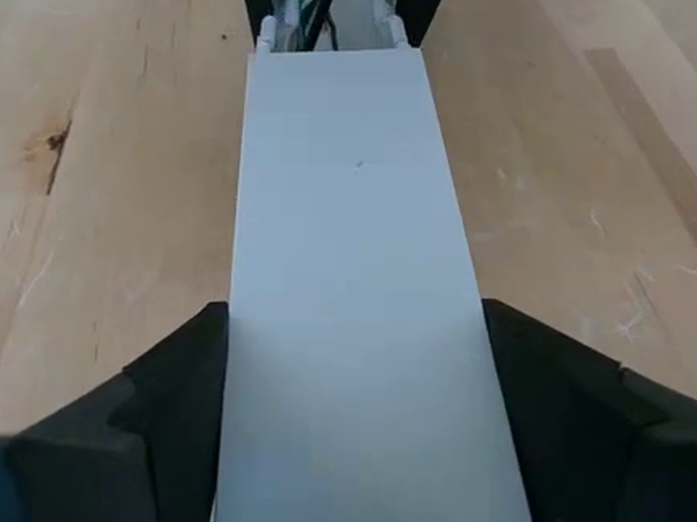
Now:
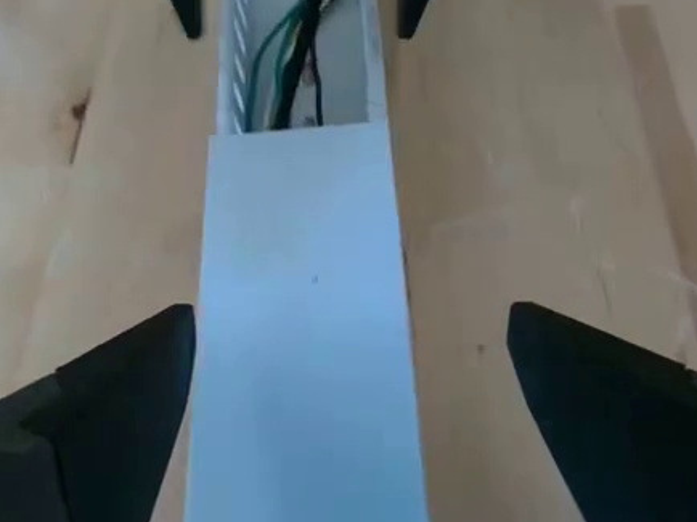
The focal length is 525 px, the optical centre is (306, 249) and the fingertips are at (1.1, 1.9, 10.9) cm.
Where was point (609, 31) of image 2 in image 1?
[584, 68]
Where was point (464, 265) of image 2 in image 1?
[495, 274]
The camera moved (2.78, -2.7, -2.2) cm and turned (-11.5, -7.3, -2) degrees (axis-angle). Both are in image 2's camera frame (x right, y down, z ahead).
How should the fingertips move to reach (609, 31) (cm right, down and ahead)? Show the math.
Same point in image 1: (584, 68)
Lens distortion: small
With the camera's turn undone = (584, 68) rotated by (11.5, 7.3, 2) degrees = (721, -70)
Parallax in x = 721 - 609 = 112 px
Pixels from centre = 721 - 306 = 415 px
Depth = (focal length × move right - pixels from centre × move ahead) / parallax = (525 × 2.78 - 415 × (-2.2)) / 112 = (1459.5 - (-913)) / 112 = 2372.5 / 112 = 21.2 cm
Right of the camera ≈ 12.4 cm
Down from the camera ≈ -8.9 cm
From the fingertips = (right, down, depth) - fingertips = (12.4, -8.9, 21.2) - (1.1, 1.9, 10.9) = (11.3, -10.8, 10.3) cm
If I closed now, would that point be between the fingertips? no
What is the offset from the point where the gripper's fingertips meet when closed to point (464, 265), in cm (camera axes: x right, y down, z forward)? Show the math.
Same point in image 1: (495, 274)
Lens distortion: small
With the camera's turn undone = (495, 274) rotated by (11.5, 7.3, 2) degrees = (578, 175)
Parallax in x = 578 - 464 = 114 px
Pixels from centre = 578 - 306 = 272 px
Depth = (focal length × move right - pixels from centre × move ahead) / parallax = (525 × 2.78 - 272 × (-2.2)) / 114 = (1459.5 - (-598.4)) / 114 = 2057.9 / 114 = 18.1 cm
Right of the camera = (x - centre x) × depth / focal length = (464 - 306) × 18.1 / 525 = 5.4 cm
Down from the camera = (y - centre y) × depth / focal length = (265 - 249) × 18.1 / 525 = 0.6 cm
From the fingertips = (right, down, depth) - fingertips = (5.4, 0.6, 18.1) - (1.1, 1.9, 10.9) = (4.3, -1.3, 7.2) cm
If I closed now, would that point be between the fingertips? no
